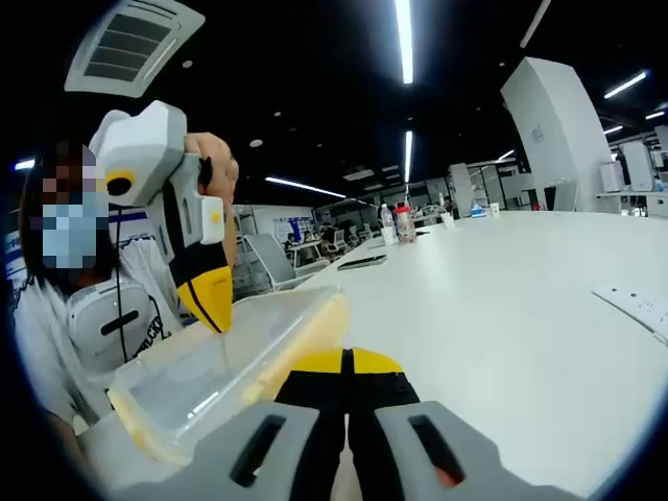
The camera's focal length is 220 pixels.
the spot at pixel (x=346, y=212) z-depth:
5269 mm
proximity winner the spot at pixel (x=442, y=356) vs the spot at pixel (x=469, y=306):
the spot at pixel (x=442, y=356)
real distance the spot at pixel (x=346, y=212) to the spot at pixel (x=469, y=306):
5146 mm
